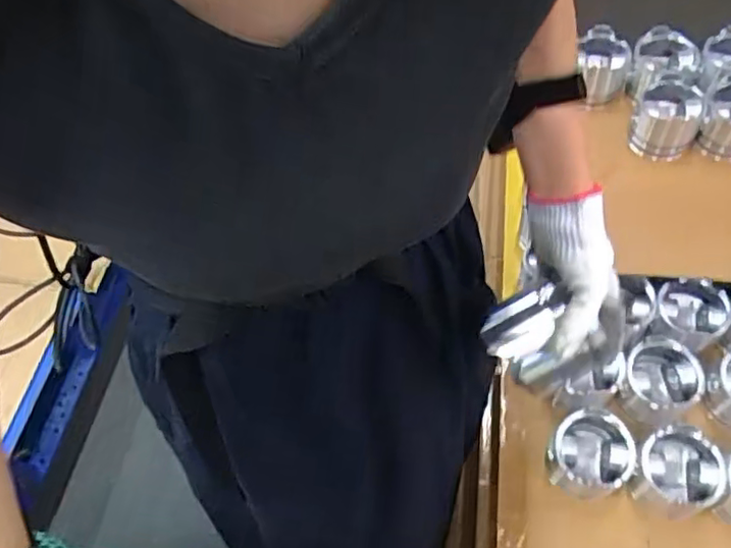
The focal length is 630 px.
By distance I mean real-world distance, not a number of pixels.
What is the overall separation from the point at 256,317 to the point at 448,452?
14.35 inches

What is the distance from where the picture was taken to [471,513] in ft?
2.897

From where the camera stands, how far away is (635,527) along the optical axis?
755mm

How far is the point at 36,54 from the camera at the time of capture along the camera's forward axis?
217mm

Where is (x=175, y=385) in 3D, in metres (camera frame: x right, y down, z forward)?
(-0.169, 0.099, 0.558)

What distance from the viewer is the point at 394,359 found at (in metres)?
0.534

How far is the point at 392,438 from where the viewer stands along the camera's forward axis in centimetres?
60.8

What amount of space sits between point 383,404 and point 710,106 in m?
0.673

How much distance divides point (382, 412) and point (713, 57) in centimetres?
78.5

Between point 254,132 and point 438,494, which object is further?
point 438,494

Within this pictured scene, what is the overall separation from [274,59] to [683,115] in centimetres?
83.7

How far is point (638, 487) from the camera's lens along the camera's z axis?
0.775 meters

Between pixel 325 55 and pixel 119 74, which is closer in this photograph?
pixel 119 74

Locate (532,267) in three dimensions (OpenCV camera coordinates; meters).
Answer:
(0.235, -0.009, 0.881)

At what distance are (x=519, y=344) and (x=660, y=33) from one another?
67.7 cm

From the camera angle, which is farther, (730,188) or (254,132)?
(730,188)

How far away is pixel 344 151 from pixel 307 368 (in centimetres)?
25.9

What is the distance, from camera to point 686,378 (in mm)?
784

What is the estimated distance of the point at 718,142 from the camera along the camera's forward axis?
0.922 m

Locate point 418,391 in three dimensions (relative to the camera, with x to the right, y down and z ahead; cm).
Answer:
(5.1, 11.3, 60.0)

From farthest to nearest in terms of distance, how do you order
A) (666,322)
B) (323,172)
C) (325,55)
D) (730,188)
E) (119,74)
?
(730,188) → (666,322) → (323,172) → (325,55) → (119,74)

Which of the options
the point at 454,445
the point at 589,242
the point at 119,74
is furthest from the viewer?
the point at 454,445

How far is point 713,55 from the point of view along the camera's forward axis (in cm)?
95.1
